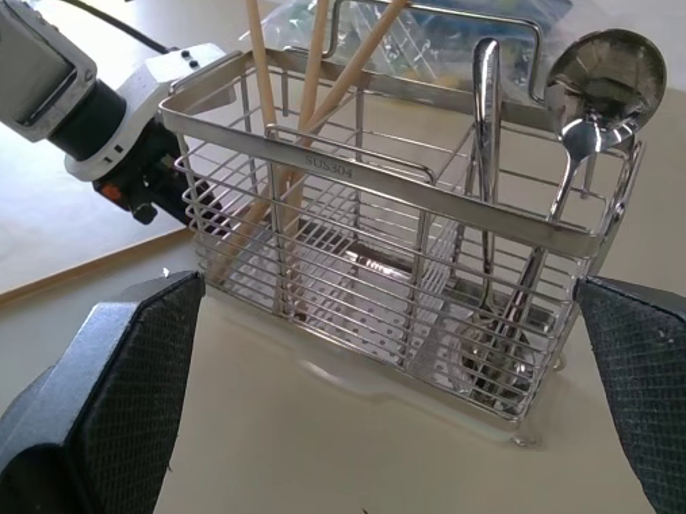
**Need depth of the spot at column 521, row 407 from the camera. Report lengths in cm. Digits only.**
27.9

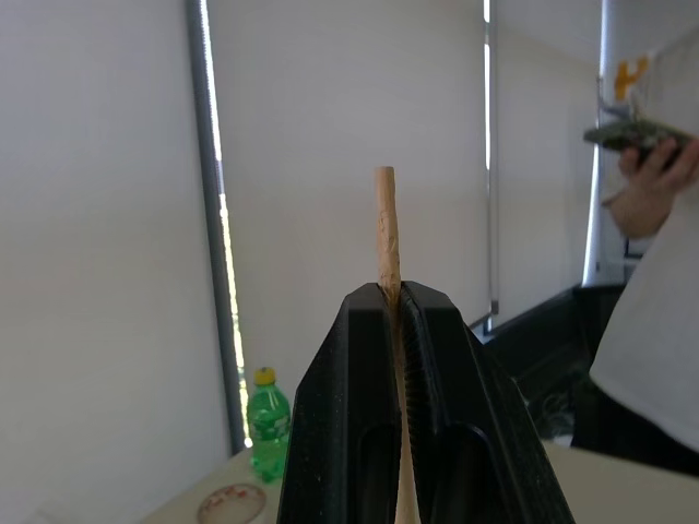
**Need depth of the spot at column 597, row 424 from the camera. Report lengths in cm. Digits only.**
91.7

